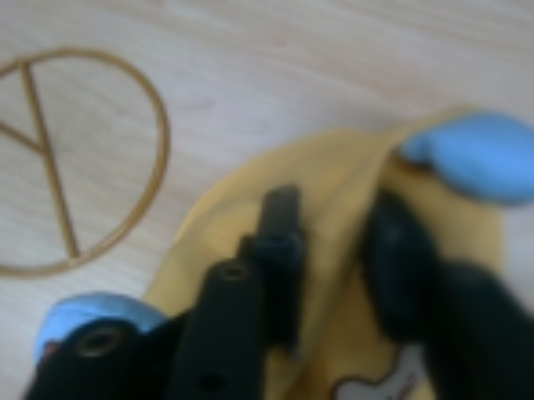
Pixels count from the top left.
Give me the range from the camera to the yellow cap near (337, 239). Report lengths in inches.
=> 3.5
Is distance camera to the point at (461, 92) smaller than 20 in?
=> Yep
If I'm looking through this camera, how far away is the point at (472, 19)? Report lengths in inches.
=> 9.5
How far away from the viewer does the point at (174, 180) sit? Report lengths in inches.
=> 9.2
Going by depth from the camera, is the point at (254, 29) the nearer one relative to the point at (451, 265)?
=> Nope
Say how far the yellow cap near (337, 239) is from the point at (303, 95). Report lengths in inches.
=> 6.8
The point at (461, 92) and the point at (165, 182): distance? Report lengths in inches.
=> 7.9
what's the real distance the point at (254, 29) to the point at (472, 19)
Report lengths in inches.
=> 6.0
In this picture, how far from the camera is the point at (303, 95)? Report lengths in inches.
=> 9.5
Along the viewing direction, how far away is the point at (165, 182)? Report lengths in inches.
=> 9.3
